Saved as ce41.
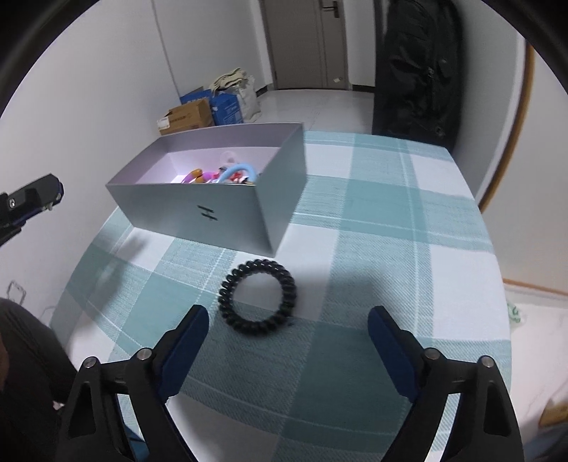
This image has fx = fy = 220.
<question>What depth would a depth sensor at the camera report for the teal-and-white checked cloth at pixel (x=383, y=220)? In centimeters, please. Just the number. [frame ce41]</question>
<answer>17</answer>
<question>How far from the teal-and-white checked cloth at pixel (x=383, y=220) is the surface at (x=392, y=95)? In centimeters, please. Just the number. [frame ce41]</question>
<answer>35</answer>
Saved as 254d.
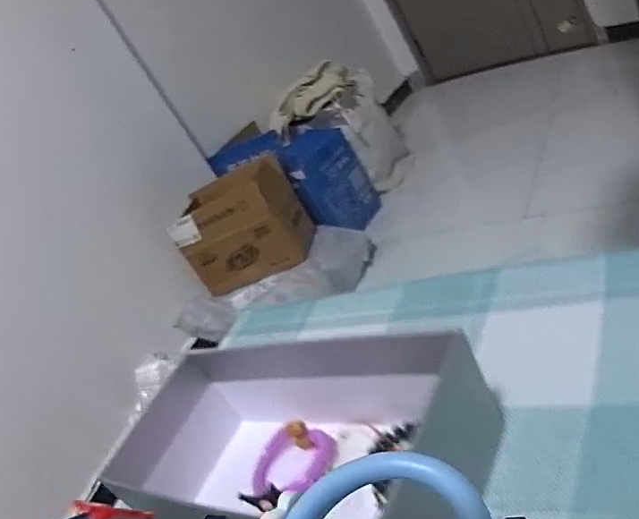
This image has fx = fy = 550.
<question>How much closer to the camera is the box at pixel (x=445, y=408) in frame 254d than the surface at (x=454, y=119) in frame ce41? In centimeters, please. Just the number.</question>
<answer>8</answer>
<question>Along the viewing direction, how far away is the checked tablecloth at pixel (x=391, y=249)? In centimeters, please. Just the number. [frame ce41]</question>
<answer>15</answer>
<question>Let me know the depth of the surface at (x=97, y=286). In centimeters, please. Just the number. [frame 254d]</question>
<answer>117</answer>
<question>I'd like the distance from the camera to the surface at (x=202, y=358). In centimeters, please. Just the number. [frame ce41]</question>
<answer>11</answer>
